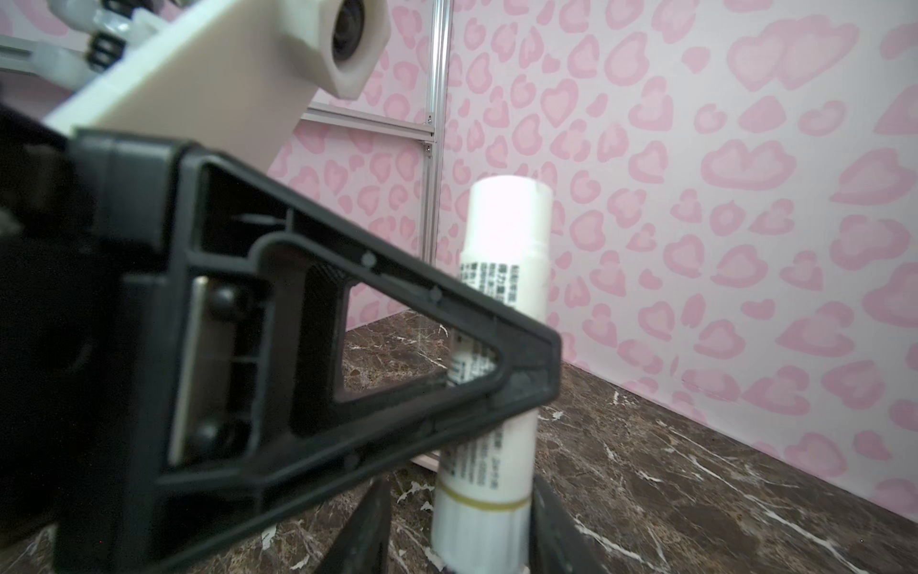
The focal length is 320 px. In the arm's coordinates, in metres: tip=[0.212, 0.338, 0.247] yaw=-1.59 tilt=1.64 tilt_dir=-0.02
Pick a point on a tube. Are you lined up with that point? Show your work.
Tube: pixel (479, 531)
Spot straight below the gripper: (452, 472)
Gap right in the image: about 0.005 m
Gap up in the image: about -0.020 m
Image right, in the arm's axes = (cos(yaw), sin(yaw)) = (cos(-1.59), sin(-1.59)) = (-0.019, -1.000)
Image up, in the arm's axes = (-sin(yaw), cos(yaw)) = (1.000, -0.019)
Move = gap right * image right + gap up * image up = 0.005 * (-0.019, -1.000) + (-0.020) * (1.000, -0.019) = (-0.020, -0.005) m
Goal = tip + move = (0.212, 0.338) + (-0.020, -0.005) = (0.192, 0.333) m
Distance to move = sqrt((-0.020)^2 + (-0.005)^2) = 0.021 m
Lined up (within 0.02 m)? 0.021 >= 0.02, so no
